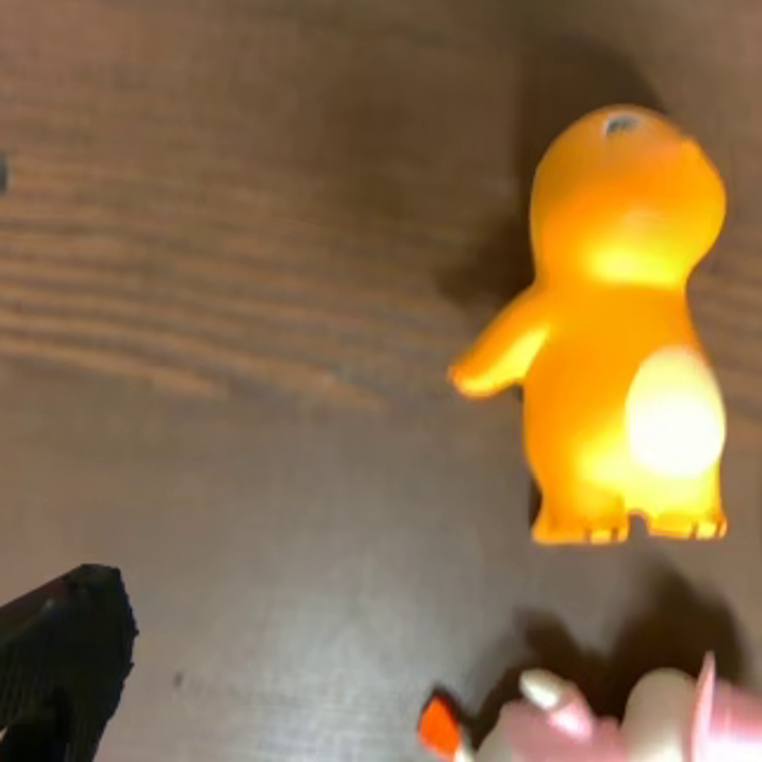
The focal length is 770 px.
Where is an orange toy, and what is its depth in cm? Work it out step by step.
Pixel: (593, 340)
Edges: (588, 116), (588, 541)
Span in pixels = 541 - 116 = 425 px
True span ≈ 13.2 cm
Depth = focal length × true span / span in pixels = 770 × 13.2 / 425 = 23.9 cm
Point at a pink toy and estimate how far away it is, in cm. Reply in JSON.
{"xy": [697, 723], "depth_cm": 23.8}
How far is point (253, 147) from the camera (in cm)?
29.6
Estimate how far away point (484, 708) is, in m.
0.284
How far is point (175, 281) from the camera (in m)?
0.290
